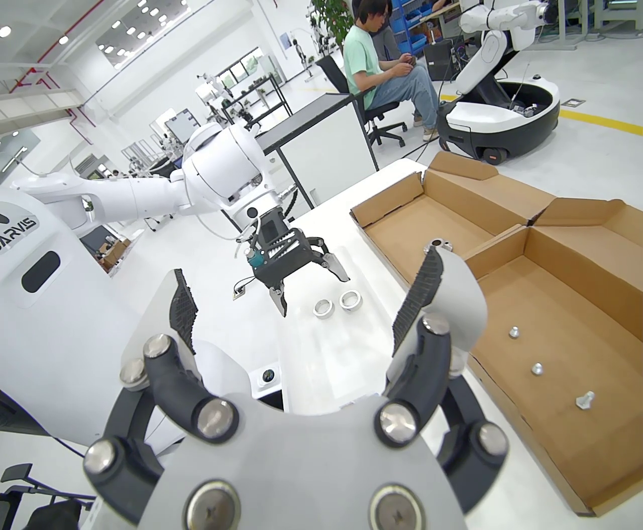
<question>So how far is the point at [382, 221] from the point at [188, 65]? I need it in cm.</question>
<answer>Just about 610.5 centimetres.</answer>
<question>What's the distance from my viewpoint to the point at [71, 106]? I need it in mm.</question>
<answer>The depth is 4577 millimetres.</answer>
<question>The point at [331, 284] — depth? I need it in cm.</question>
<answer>Approximately 60.7 centimetres.</answer>
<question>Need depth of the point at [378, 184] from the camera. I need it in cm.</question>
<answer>It's roughly 81.8 centimetres from the lens.</answer>
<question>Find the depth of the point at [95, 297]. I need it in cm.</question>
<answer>Maybe 35.9 centimetres.</answer>
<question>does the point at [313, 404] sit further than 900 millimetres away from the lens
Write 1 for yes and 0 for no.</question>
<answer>0</answer>
